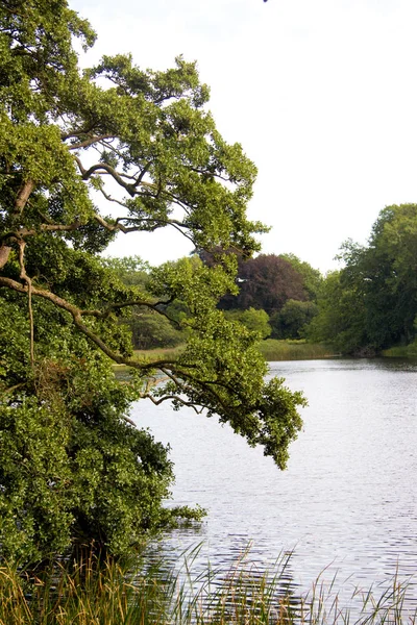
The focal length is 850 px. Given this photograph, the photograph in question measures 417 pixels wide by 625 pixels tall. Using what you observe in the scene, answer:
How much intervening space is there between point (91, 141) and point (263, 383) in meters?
5.00

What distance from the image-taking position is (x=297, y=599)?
1106cm

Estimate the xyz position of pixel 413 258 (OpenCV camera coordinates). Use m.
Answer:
(18.32, -4.80, 75.69)

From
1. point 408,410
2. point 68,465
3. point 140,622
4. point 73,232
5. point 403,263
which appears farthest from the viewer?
point 403,263

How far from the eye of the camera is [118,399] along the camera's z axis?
13.0 meters

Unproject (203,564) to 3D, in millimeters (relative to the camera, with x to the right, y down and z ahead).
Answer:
(-74, 3975, 13359)

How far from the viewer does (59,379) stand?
12383 mm

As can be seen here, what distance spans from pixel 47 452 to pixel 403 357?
2704 inches

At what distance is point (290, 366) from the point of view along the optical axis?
2808 inches

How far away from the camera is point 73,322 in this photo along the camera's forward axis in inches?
563

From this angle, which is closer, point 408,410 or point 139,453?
point 139,453

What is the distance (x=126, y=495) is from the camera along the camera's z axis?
41.2 ft

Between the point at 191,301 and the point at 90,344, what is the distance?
89.6 inches

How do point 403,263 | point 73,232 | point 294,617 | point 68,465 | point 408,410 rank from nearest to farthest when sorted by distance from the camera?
point 294,617, point 68,465, point 73,232, point 408,410, point 403,263

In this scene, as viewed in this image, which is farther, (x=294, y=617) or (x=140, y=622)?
(x=294, y=617)

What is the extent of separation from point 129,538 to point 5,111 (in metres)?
6.47

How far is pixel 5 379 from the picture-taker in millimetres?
12336

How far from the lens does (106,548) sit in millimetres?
12648

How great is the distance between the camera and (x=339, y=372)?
58812mm

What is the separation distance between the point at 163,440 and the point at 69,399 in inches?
611

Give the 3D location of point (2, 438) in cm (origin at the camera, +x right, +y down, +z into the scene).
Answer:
(-272, 166, 1120)

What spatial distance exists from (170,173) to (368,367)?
5254 cm
